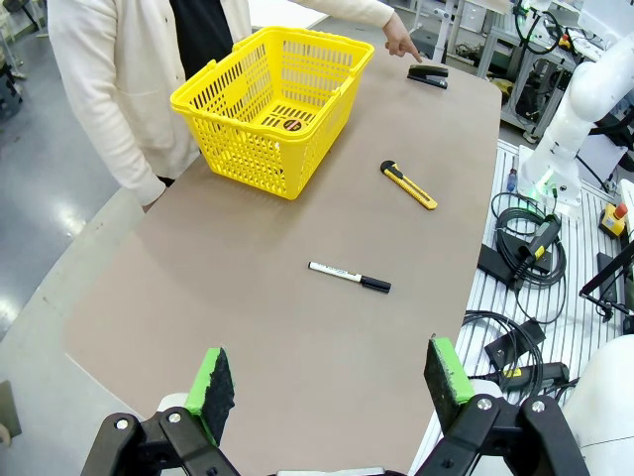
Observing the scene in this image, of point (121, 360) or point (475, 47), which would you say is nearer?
point (121, 360)

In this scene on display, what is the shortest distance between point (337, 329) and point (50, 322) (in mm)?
1625

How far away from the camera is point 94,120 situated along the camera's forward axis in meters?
0.541

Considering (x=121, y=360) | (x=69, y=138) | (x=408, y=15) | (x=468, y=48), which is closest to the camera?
(x=121, y=360)

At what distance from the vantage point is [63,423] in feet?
3.767

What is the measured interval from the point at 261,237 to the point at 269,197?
0.295 feet

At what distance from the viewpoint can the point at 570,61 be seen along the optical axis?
1.552 m

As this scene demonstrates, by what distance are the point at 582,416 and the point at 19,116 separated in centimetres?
388.1

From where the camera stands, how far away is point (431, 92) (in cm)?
89.7

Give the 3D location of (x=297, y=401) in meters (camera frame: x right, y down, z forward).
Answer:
(-0.025, 0.221, 0.466)

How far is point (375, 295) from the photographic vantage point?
1.842 ft

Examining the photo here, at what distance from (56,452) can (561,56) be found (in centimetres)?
334.4

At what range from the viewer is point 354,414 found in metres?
0.457

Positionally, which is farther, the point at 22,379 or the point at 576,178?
the point at 22,379

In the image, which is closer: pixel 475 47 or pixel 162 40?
pixel 162 40

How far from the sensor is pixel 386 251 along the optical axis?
0.608 metres

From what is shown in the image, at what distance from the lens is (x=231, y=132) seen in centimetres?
53.6

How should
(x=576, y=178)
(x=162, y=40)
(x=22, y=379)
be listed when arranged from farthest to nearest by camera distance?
(x=22, y=379), (x=576, y=178), (x=162, y=40)

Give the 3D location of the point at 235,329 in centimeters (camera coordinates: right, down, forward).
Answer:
(-12.1, 13.2, 52.1)

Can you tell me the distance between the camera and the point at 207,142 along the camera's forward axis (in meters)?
0.592

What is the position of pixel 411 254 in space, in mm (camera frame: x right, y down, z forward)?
(167, 21, 606)

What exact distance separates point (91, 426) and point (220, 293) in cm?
122.6

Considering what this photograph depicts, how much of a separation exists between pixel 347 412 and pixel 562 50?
7.746 feet
